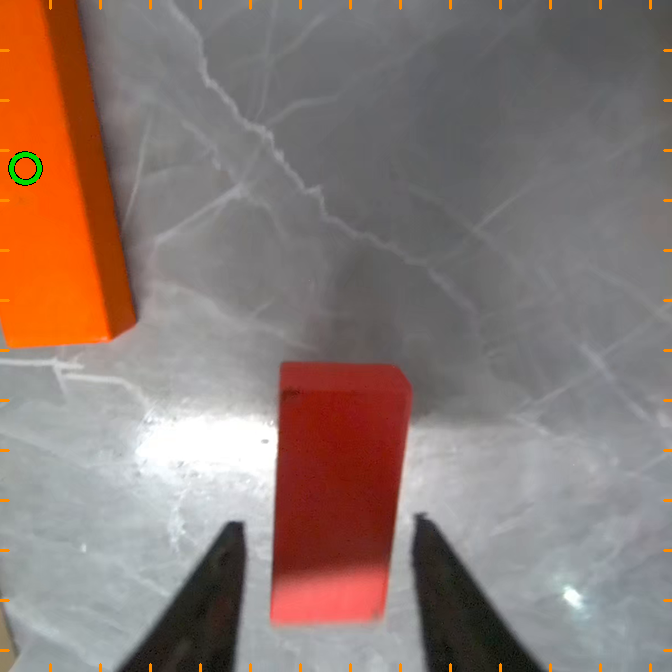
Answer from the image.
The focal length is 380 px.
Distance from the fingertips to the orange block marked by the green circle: 112 mm.
